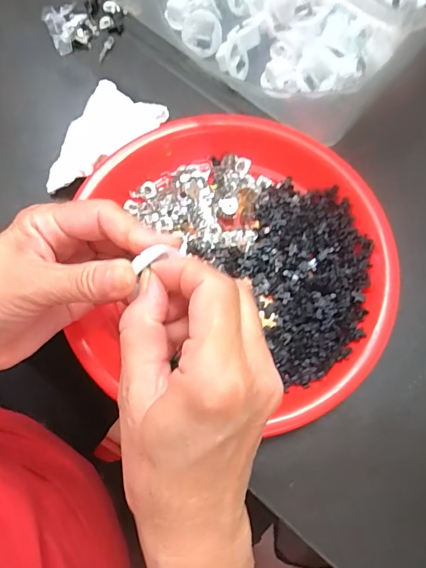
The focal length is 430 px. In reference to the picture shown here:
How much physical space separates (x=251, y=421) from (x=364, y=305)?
16.6 cm

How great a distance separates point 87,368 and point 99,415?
0.26m

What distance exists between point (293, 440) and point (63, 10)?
0.40 m

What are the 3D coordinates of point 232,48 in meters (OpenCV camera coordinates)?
(0.015, -0.188, 0.366)

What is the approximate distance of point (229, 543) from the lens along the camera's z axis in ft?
0.59

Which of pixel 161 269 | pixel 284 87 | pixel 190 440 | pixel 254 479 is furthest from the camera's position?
pixel 284 87

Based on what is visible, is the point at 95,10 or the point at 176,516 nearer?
the point at 176,516

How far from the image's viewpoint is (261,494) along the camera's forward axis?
272 millimetres

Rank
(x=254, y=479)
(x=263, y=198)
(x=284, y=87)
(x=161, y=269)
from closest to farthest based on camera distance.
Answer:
(x=161, y=269) → (x=254, y=479) → (x=263, y=198) → (x=284, y=87)

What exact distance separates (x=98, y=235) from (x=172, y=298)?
0.185 feet

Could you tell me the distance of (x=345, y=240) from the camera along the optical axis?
0.32 meters

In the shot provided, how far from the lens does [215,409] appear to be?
0.15 metres

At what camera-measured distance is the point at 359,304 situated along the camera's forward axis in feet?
0.98

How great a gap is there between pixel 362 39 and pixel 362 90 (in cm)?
3.9

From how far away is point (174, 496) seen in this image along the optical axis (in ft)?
0.54

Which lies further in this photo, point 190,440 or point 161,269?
point 161,269

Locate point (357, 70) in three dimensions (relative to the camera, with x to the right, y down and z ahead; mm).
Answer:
(118, -172, 370)

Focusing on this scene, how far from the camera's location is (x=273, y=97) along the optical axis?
1.211ft

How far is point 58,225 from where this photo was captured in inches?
8.81

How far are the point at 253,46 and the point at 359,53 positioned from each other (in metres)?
0.09

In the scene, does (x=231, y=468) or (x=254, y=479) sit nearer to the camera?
(x=231, y=468)

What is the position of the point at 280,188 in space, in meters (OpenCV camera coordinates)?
(0.051, -0.071, 0.339)

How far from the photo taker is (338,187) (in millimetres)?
328
